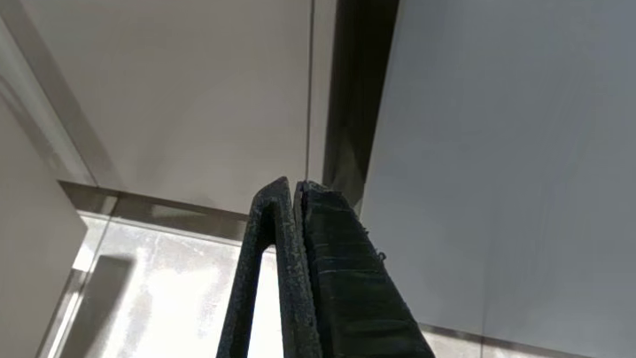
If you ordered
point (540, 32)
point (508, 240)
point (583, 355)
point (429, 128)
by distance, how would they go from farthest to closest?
1. point (583, 355)
2. point (508, 240)
3. point (429, 128)
4. point (540, 32)

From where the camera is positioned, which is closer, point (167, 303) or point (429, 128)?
point (429, 128)

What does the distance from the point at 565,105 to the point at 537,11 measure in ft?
0.29

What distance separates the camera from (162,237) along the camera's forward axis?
2.979 ft

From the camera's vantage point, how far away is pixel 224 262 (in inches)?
35.14

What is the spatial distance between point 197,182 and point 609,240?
1.647 ft

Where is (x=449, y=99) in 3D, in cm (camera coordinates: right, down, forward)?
(9.3, -5.6, 43.1)

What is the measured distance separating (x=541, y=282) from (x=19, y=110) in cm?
67.5

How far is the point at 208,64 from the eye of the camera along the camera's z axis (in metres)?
0.57

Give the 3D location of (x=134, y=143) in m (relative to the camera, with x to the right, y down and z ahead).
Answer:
(-0.243, -0.047, 0.732)

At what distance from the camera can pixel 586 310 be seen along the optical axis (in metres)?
0.70

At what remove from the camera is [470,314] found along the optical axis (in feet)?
2.61

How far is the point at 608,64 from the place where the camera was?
0.38 m

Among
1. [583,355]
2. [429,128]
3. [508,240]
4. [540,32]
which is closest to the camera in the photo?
[540,32]

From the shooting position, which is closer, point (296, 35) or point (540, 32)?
point (540, 32)

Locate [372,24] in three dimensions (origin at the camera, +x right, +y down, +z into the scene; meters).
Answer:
(0.045, -0.132, 0.508)

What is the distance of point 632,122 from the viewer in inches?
16.46

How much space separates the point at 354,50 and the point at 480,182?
0.17 metres

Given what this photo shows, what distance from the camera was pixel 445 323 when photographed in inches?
33.40

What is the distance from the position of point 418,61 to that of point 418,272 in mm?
363

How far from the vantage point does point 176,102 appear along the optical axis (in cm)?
64.0

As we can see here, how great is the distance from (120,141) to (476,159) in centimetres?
46.1

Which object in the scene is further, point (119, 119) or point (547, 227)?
point (119, 119)
